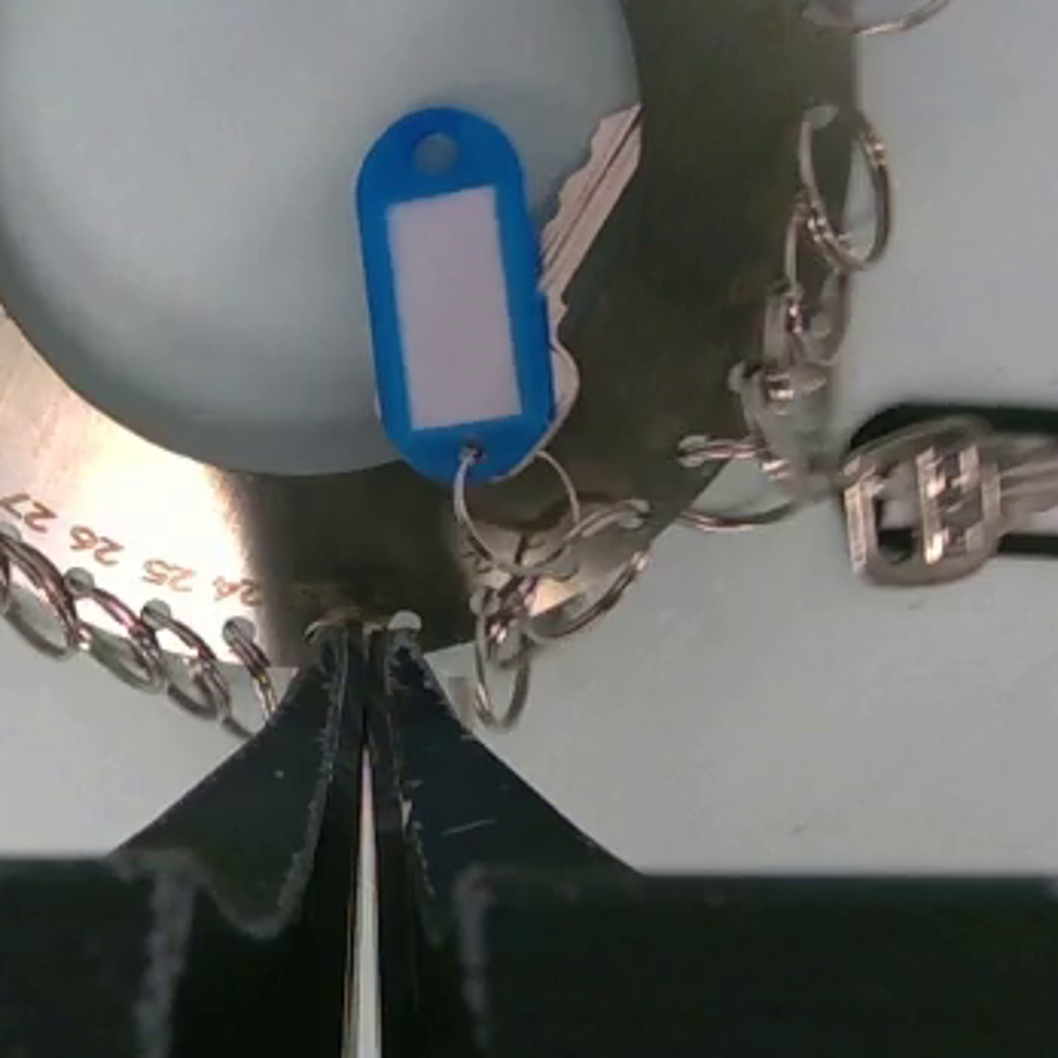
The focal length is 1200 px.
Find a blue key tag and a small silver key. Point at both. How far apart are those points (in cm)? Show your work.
Blue key tag: at (461, 330), depth ~ 15.5 cm
Small silver key: at (968, 495), depth ~ 17.2 cm
Difference in the image plane ~ 7.8 cm
Depth difference = 17.2 - 15.5 = 1.7 cm
Straight-line distance = sqrt(difference in the image plane**2 + depth difference**2) = sqrt(7.8**2 + 1.7**2) = 8.0 cm
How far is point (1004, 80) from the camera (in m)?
0.158
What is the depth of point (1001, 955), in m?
0.033
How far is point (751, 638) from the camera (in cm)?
18.1
